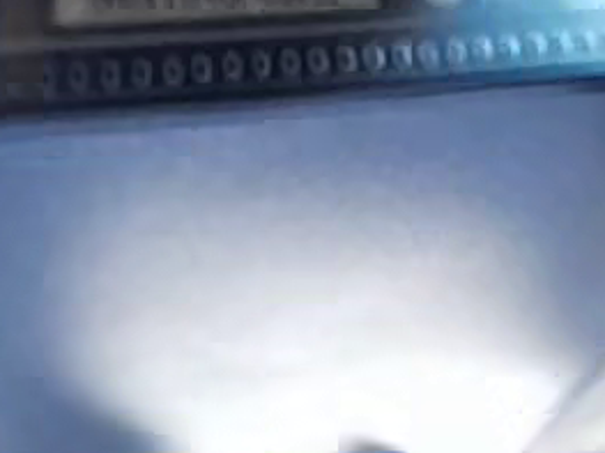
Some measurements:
the spot at pixel (65, 79) depth estimate: 0.077 m
the spot at pixel (452, 129) ↔ the spot at pixel (88, 297) distance: 0.055 m
viewer distance to the spot at pixel (452, 129): 0.081 m
the spot at pixel (224, 421) or the spot at pixel (88, 297) farther away: the spot at pixel (224, 421)
